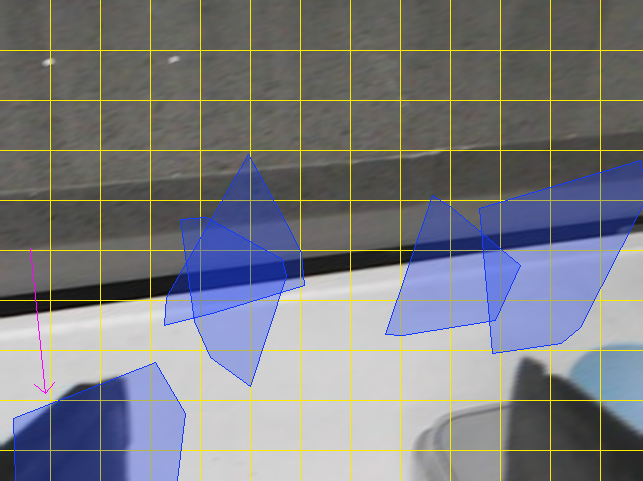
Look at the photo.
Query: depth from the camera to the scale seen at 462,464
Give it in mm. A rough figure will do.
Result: 414mm.
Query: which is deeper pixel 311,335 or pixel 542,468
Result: Pixel 311,335.
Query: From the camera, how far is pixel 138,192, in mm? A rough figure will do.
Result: 483mm.
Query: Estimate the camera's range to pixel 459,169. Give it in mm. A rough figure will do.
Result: 541mm.
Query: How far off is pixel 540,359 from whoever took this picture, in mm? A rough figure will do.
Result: 525mm.
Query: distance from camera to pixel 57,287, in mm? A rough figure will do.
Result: 523mm.
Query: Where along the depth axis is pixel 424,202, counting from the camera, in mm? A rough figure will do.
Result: 549mm.
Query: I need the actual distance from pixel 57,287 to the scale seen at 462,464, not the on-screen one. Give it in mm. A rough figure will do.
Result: 269mm.
